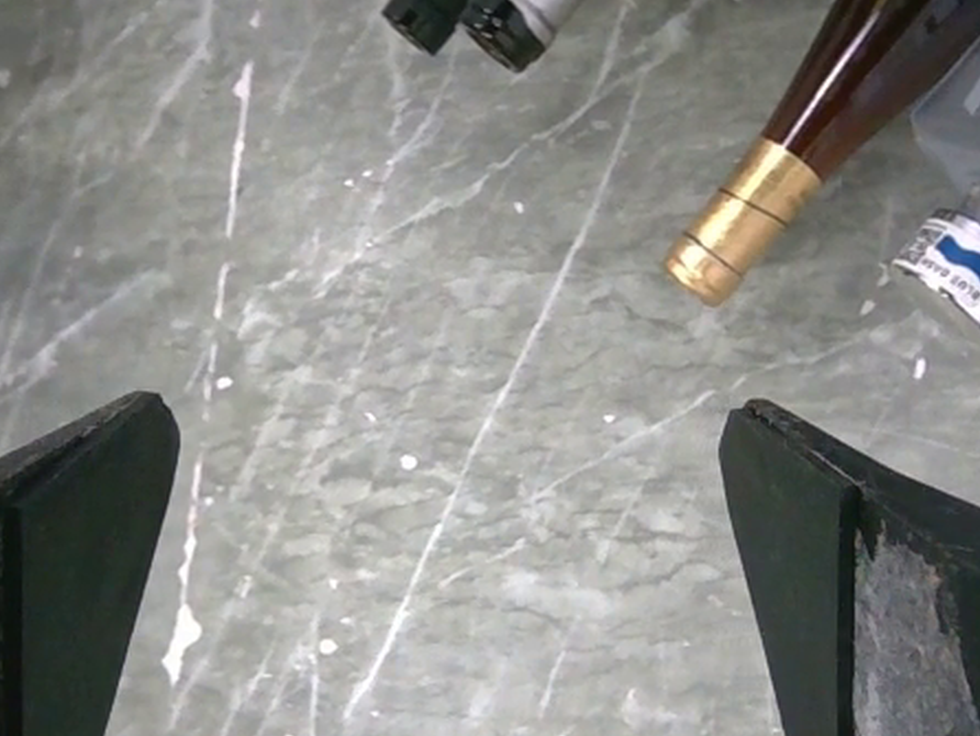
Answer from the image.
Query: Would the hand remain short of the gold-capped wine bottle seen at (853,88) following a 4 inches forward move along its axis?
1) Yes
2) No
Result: 1)
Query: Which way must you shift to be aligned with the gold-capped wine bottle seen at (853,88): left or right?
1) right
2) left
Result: 1)
